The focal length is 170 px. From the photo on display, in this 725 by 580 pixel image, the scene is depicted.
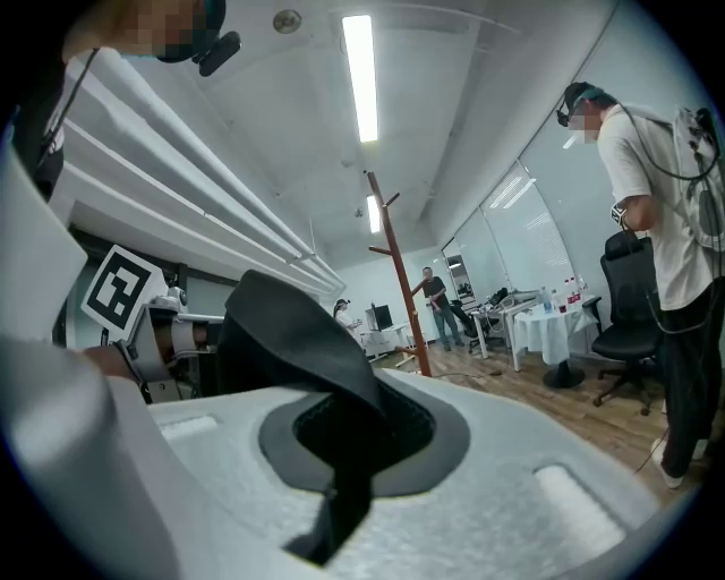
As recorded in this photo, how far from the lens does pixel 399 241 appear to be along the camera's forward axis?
483.7 centimetres

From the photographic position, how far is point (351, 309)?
4.648m

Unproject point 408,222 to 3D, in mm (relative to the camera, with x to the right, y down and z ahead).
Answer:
(1270, -1900, 4826)

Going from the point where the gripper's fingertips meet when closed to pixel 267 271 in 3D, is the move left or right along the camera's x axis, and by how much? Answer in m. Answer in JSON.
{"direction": "left", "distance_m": 1.286}

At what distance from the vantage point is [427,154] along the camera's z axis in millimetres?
2498

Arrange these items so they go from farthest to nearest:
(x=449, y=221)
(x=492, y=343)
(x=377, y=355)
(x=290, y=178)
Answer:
1. (x=377, y=355)
2. (x=449, y=221)
3. (x=492, y=343)
4. (x=290, y=178)

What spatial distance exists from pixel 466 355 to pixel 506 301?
4.875ft

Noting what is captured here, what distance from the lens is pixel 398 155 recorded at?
2.448m

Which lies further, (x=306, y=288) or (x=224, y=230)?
(x=306, y=288)

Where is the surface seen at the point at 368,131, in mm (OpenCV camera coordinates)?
(33, -1607, 1421)

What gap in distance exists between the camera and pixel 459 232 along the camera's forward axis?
3.426m

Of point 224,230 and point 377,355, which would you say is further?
point 377,355

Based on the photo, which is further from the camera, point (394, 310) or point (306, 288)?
point (394, 310)

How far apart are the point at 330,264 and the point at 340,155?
3150 mm

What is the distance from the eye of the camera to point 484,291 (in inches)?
117.72

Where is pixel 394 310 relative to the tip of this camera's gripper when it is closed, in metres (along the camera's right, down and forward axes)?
(0.786, 0.599, 4.388)

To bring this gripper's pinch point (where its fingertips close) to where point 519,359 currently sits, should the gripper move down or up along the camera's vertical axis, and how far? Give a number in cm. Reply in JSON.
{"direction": "down", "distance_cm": 82.3}

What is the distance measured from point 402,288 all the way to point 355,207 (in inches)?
129.41

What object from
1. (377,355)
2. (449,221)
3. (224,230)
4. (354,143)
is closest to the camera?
(224,230)

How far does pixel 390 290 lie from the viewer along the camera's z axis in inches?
181.45

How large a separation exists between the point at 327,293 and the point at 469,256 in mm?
3443

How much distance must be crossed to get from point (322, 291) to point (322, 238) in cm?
143.3

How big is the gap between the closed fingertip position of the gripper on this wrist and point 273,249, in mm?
2044

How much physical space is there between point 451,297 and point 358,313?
2568 millimetres

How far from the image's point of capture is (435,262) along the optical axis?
15.077 feet

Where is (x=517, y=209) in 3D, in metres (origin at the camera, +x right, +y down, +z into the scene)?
(2.054, -1.053, 1.751)

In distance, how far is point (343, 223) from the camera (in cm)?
392.5
